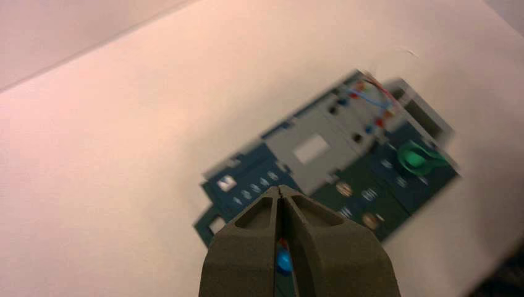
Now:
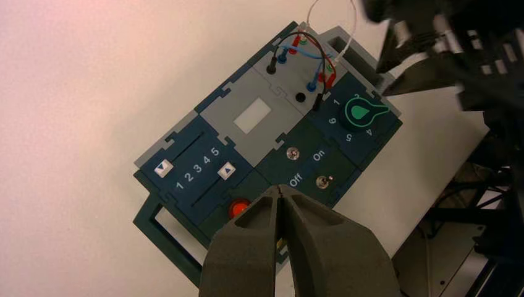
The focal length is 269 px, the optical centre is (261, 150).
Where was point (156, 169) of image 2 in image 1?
[219, 182]
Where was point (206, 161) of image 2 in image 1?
[265, 183]
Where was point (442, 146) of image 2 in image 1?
[507, 208]
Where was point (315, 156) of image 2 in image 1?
[366, 195]
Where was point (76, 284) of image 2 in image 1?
[134, 274]
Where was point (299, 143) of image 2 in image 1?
[352, 181]
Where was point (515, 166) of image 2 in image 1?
moved
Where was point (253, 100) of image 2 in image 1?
[313, 135]
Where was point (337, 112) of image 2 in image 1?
[393, 157]
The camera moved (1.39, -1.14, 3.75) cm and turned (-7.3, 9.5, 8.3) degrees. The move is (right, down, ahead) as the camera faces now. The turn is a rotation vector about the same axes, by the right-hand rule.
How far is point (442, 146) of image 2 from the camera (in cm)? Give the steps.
Same point in image 1: (507, 208)
Lens distortion: small
Corrected for the turn = (507, 208) rotated by (7.3, -9.5, -8.3) degrees = (436, 140)
Parallax in x = 436 - 442 = -6 px, too small to triangulate
Estimated depth ≈ 47.9 cm
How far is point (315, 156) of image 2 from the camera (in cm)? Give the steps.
Same point in image 1: (366, 195)
Lens distortion: small
Corrected for the turn = (366, 195) rotated by (7.3, -9.5, -8.3) degrees = (319, 147)
Parallax in y = 147 - 156 = -9 px, too small to triangulate
Estimated depth ≈ 35.5 cm
